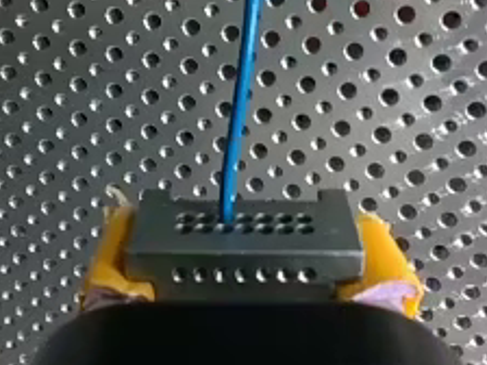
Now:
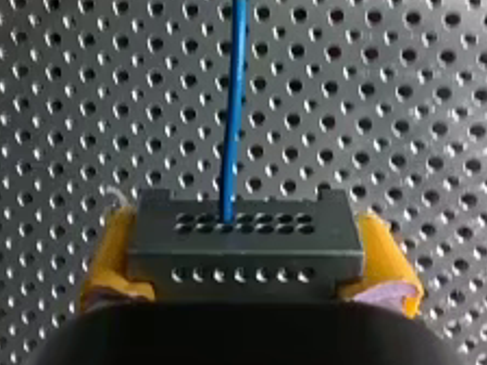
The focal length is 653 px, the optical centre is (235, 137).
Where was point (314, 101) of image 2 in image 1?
out of view
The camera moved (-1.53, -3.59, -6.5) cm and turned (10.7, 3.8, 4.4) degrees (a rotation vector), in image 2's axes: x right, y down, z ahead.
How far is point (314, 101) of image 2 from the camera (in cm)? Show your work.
In image 1: out of view, so can't triangulate
Depth by eye ≈ 36.9 cm
